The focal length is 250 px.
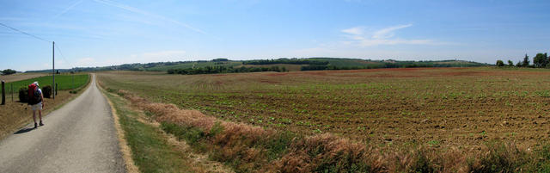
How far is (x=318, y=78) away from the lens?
49.3 meters

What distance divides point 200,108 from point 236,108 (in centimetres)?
281

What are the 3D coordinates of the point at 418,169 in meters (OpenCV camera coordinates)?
(3.38, 1.95, 5.88)

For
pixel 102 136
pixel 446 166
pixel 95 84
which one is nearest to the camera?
pixel 446 166

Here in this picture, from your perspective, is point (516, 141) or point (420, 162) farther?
point (516, 141)

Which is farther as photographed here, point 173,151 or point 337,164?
point 173,151

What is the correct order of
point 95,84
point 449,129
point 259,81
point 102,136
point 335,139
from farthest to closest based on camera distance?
point 95,84 → point 259,81 → point 449,129 → point 102,136 → point 335,139

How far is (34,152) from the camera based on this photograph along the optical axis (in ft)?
21.7

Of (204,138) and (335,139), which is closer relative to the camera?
(335,139)

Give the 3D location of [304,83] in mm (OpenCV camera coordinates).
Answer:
(4624, -402, 38812)

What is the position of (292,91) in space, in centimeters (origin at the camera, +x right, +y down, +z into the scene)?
(196, 57, 2772)

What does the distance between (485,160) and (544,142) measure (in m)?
5.81

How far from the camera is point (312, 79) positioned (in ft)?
156

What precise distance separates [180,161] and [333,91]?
2129 centimetres

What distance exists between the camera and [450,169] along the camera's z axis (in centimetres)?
563

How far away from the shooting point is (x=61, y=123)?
35.3ft

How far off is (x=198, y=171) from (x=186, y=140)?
3.08 meters

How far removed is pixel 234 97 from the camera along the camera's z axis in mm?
25047

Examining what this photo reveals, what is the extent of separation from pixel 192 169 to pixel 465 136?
10.7m

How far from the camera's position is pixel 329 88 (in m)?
30.3

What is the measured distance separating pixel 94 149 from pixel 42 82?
242ft

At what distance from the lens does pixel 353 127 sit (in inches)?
479

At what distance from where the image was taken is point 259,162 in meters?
6.78
